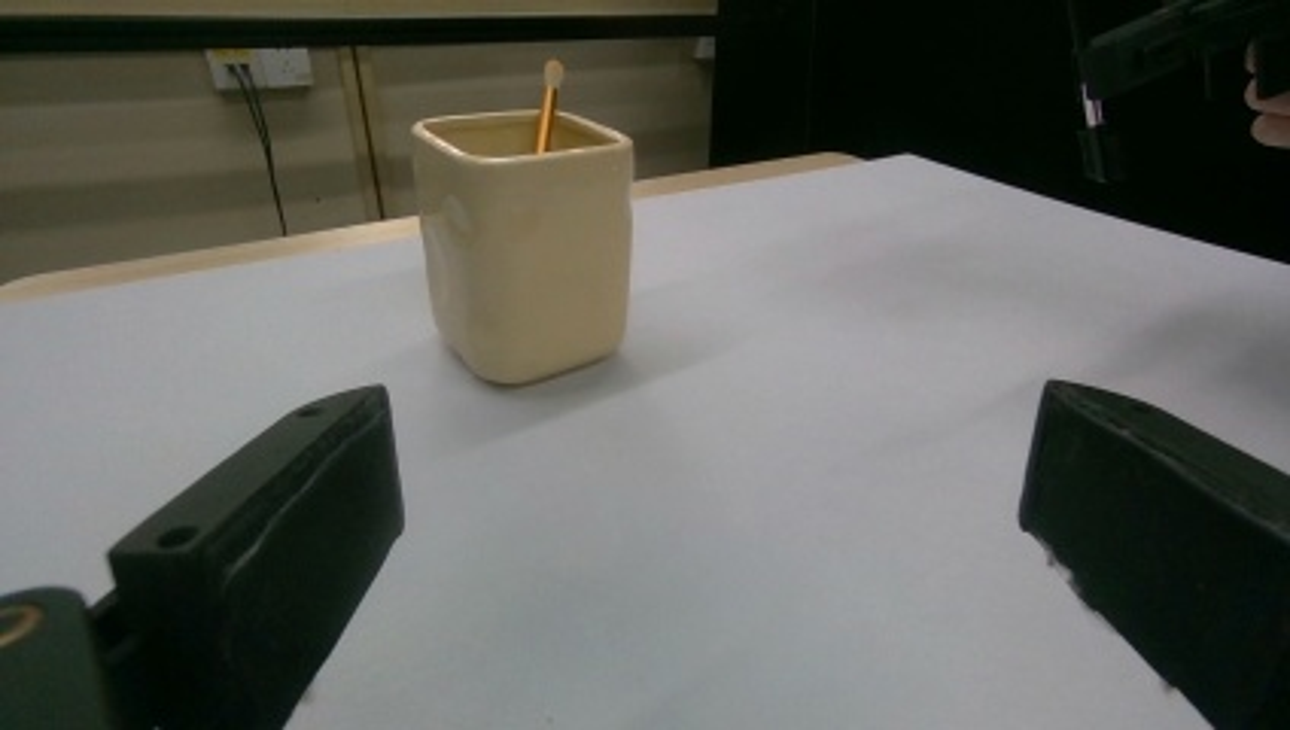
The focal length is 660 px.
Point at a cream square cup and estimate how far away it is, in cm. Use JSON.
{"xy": [524, 211], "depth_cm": 26.7}
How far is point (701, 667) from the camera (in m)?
0.197
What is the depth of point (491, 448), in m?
0.279
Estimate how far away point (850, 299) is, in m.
0.416
